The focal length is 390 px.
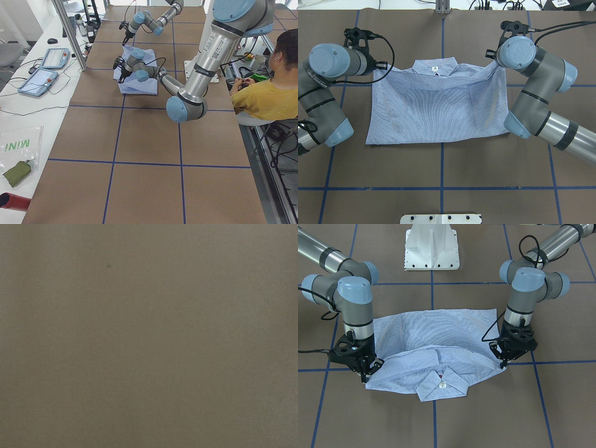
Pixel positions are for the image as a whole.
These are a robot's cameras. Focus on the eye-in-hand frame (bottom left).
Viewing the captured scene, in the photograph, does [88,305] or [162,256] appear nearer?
[88,305]

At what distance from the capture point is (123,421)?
274 millimetres

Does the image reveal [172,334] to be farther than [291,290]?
No

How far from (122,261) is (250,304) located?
120 mm

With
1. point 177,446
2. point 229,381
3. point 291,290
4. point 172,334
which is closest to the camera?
point 177,446

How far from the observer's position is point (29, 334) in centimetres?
31.8

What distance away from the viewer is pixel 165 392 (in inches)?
11.27

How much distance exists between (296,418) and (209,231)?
19.8cm

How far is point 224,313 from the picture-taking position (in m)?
0.326

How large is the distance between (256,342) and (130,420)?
0.118 meters

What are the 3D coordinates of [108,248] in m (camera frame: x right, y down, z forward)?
(-0.037, -0.080, 0.369)

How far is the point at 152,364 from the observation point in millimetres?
300

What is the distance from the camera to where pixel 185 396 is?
0.284m

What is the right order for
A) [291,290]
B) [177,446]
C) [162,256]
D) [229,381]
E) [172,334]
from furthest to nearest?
[162,256], [291,290], [172,334], [229,381], [177,446]

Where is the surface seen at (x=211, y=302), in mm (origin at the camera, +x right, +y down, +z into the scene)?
(53, -28, 333)

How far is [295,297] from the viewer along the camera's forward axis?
0.334 m

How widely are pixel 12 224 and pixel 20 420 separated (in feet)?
0.667

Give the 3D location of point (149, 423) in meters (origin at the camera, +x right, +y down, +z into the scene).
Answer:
(0.000, 0.062, 0.273)

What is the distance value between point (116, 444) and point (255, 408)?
0.103 metres

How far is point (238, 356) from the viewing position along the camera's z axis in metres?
0.303

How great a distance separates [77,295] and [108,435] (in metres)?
0.128

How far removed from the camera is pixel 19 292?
0.343 m

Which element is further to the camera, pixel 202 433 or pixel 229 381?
pixel 229 381
